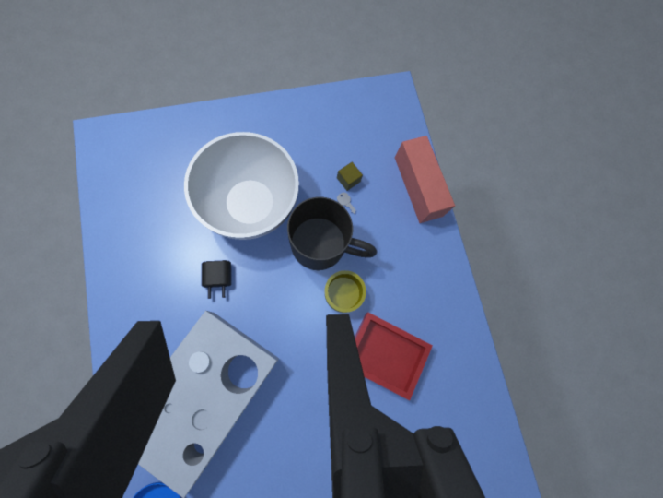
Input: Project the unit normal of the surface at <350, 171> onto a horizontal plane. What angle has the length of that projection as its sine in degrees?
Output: 0
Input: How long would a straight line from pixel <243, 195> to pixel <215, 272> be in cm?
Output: 12.3
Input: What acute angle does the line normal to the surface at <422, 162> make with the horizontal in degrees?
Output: 90
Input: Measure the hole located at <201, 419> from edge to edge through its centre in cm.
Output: 2.2
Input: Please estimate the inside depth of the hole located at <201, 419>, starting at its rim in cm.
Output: 0.4
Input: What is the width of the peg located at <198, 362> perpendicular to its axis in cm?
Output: 2.4
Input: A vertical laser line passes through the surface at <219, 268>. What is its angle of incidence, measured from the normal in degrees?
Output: 2
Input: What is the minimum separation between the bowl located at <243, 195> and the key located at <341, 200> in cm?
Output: 7.3
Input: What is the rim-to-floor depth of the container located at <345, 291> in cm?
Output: 2.6
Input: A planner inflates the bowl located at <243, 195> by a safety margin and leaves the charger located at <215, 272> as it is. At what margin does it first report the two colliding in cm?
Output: 3.5
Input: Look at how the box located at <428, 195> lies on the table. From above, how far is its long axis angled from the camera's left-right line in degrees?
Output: 72
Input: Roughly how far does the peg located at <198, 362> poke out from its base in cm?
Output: 0.7
